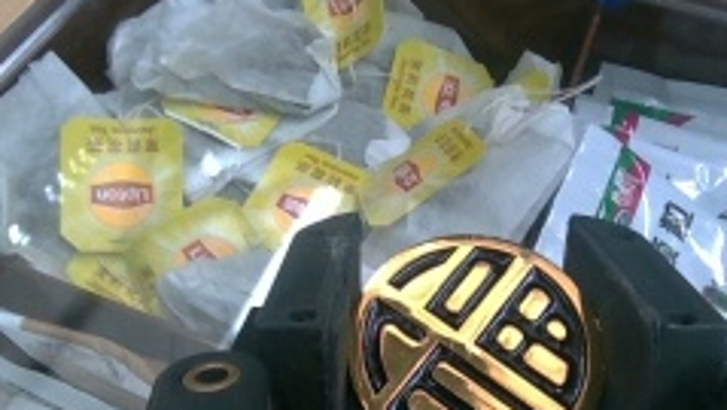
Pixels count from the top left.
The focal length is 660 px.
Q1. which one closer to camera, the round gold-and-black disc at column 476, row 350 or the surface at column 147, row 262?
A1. round gold-and-black disc at column 476, row 350

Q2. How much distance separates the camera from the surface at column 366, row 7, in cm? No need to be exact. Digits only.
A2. 19

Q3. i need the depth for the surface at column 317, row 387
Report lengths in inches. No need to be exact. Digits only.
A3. 3

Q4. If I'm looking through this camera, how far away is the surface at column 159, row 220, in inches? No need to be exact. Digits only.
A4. 6

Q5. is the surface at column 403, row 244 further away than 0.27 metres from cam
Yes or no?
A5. no

